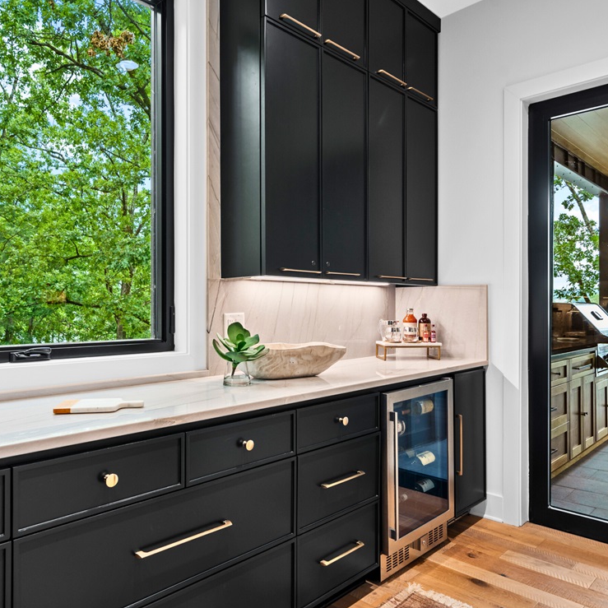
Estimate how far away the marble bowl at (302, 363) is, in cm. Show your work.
Endpoints: (246, 362), (339, 360)
Physical size ≈ 37.6 cm
Apparent size = √((339 − 246)² + (362 − 360)²) = 93 px
Focal length ≈ 540 px
Depth = focal length × physical size ÷ apparent size = 540 × 37.6 ÷ 93 = 218.3 cm
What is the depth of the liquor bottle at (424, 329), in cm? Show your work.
Endpoints: (424, 313), (424, 341)
Physical size ≈ 16.5 cm
Apparent size = 341 − 313 = 28 px
Depth = focal length × physical size ÷ apparent size = 540 × 16.5 ÷ 28 = 318.2 cm
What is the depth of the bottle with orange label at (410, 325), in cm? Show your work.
Endpoints: (410, 308), (410, 342)
Physical size ≈ 19.6 cm
Apparent size = 342 − 308 = 34 px
Depth = focal length × physical size ÷ apparent size = 540 × 19.6 ÷ 34 = 311.3 cm
